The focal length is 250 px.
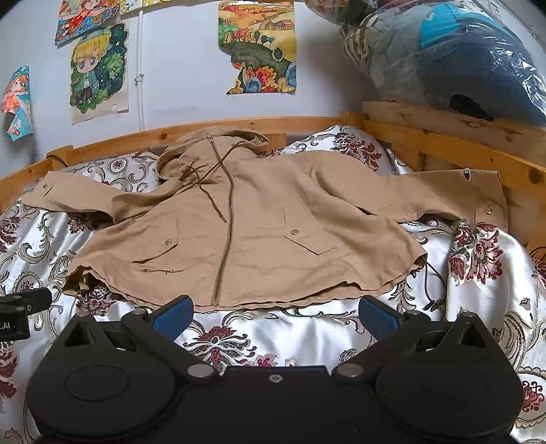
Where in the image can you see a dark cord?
[426,282]

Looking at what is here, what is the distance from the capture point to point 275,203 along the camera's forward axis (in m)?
0.541

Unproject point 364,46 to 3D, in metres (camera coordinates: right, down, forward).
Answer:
(0.229, -0.490, 0.500)

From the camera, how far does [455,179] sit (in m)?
0.403

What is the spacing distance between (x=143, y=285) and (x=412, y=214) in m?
0.462

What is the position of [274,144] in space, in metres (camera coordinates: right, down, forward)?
(-0.005, -0.294, 0.792)

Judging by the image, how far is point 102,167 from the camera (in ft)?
2.012

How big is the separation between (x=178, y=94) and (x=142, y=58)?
20.9 centimetres

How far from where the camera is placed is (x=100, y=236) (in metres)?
0.410

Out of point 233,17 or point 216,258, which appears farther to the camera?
point 233,17

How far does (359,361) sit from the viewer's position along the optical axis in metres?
0.059

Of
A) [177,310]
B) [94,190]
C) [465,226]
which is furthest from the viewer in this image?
[94,190]

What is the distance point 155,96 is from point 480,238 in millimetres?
949

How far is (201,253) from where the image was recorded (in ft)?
1.453

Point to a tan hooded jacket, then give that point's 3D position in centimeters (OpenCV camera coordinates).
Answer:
[246,225], at (-6.1, -1.9, 51.5)

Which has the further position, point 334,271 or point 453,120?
point 453,120

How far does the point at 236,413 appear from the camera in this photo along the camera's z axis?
0.140 feet

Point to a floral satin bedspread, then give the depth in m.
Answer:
(307, 328), 0.265 m

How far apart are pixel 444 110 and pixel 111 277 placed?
0.696 meters

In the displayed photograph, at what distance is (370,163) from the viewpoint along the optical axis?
23.80 inches
